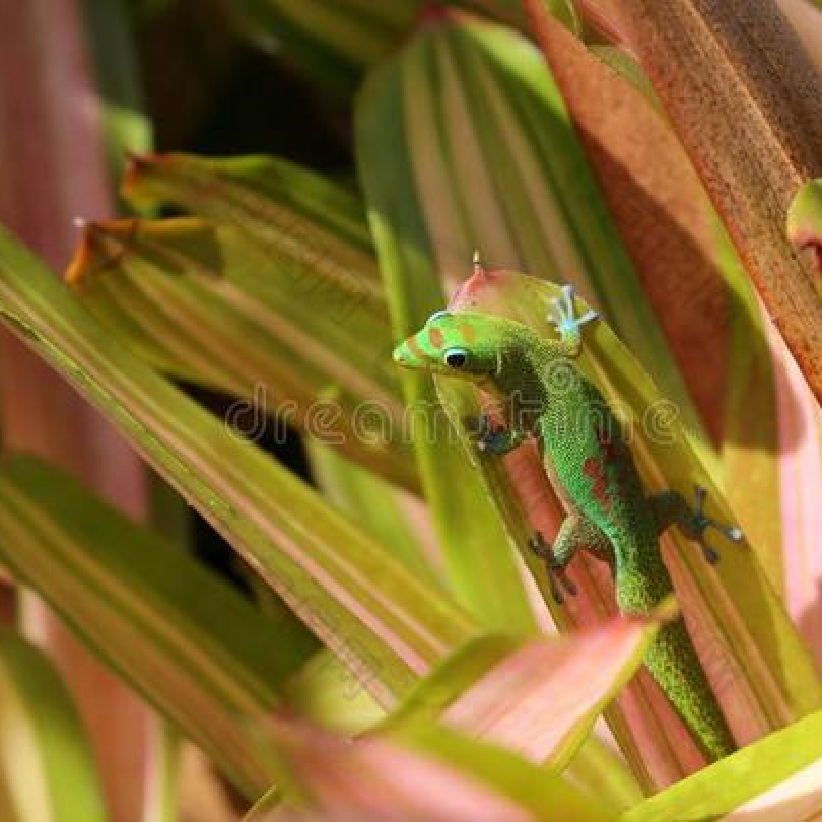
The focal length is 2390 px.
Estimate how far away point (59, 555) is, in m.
0.421
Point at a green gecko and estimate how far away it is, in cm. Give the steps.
Location: (581, 477)
Edge pixels: (471, 311), (731, 749)
Apparent span = sqrt((731 - 471)^2 + (749 - 311)^2) = 509 px
True span ≈ 8.0 cm
Depth = focal length * true span / apparent span = 2390 * 8.0 / 509 = 37.6 cm
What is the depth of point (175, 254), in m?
0.436
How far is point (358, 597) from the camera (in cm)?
37.2
